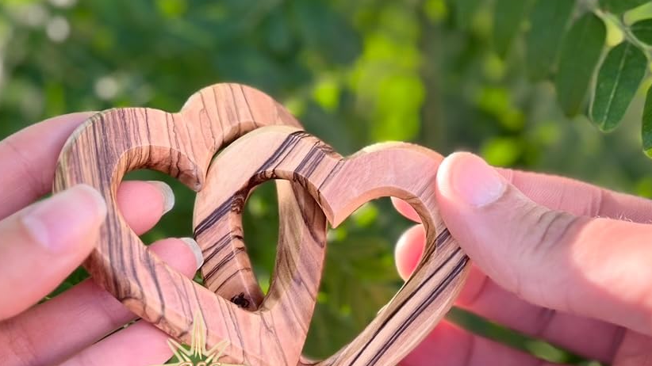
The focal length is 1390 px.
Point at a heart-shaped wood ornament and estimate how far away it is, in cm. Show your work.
Pixel: (297, 247)
Edge pixels: (78, 128), (425, 334)
Apparent size = √((425 − 78)² + (334 − 128)²) = 404 px
Real size ≈ 9.8 cm
Distance from the camera = focal length × real size ÷ apparent size = 1390 × 9.8 ÷ 404 = 33.7 cm
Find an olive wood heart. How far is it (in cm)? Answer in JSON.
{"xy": [338, 204], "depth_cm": 33.9}
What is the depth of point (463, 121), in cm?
52.1
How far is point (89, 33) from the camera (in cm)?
48.6
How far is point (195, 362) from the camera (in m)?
0.33
